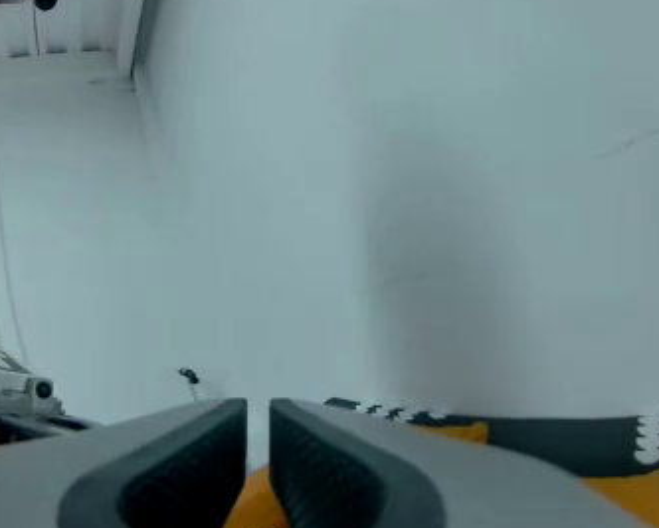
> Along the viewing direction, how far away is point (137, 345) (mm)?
Looks like 1316 millimetres.
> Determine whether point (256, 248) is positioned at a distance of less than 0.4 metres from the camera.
nope
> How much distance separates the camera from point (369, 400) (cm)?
Roughly 75 centimetres.
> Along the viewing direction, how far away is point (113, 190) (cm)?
About 139 centimetres.
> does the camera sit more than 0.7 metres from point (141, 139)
yep
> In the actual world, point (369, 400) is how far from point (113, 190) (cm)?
About 165 centimetres.
